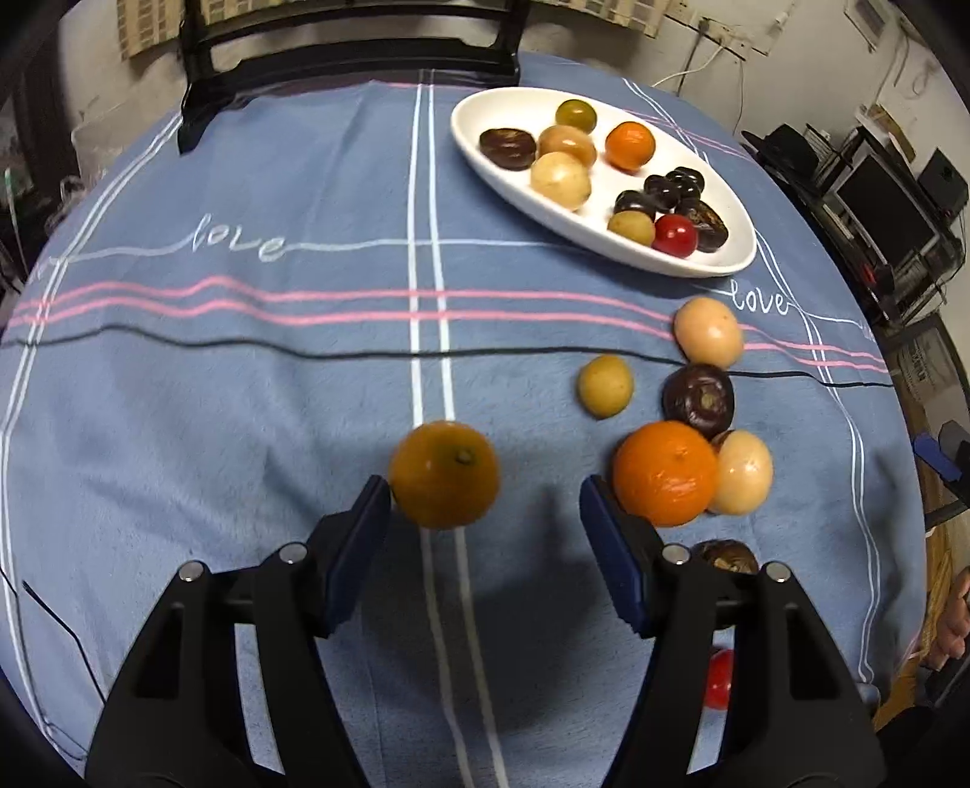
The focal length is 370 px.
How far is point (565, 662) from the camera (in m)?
0.113
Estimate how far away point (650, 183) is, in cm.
23.7
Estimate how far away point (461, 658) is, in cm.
10.8
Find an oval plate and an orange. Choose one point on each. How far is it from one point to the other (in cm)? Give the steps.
Oval plate: pixel (715, 257), depth ≈ 22.5 cm
Orange: pixel (444, 473), depth ≈ 10.8 cm
Offset in the image plane ≈ 21.8 cm
Depth offset = 22.5 − 10.8 = 11.7 cm
Distance = √(offset in the image plane² + depth offset²) = √(21.8² + 11.7²) = 24.7 cm
